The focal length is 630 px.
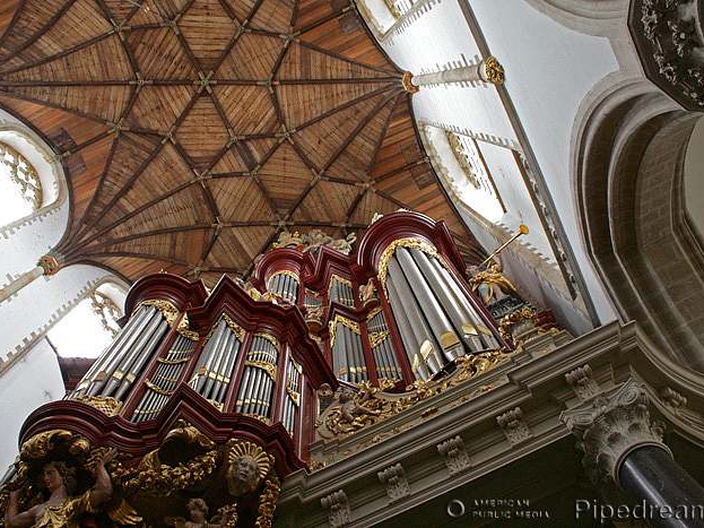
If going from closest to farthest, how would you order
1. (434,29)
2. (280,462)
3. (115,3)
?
(280,462) → (434,29) → (115,3)

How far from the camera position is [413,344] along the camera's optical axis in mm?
6897

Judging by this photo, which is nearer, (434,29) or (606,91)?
(606,91)

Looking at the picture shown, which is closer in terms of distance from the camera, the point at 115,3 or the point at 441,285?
the point at 441,285

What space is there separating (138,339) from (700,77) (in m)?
6.54

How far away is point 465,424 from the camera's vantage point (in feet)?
14.6

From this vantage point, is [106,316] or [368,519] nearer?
[368,519]

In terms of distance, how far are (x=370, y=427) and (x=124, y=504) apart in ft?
6.57

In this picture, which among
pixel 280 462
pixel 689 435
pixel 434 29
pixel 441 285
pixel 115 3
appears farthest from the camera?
pixel 115 3

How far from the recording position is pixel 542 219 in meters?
7.96

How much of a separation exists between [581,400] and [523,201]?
554 centimetres

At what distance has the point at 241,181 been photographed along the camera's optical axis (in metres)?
15.4

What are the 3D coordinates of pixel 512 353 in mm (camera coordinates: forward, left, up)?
(5162, -1301, -725)

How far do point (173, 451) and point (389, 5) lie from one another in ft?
37.3

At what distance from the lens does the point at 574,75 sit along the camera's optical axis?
5.54 metres

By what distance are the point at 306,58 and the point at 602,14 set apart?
10.9 m

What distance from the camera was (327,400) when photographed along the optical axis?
6.50 m

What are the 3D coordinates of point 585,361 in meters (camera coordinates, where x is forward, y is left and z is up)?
(4.25, -1.56, -0.65)

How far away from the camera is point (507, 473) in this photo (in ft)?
13.7

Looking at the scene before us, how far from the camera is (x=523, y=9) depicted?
5935 mm

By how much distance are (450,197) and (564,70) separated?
28.8 ft

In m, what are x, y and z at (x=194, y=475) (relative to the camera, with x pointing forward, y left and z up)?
(4.47, 1.12, -1.50)

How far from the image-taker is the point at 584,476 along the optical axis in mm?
4120
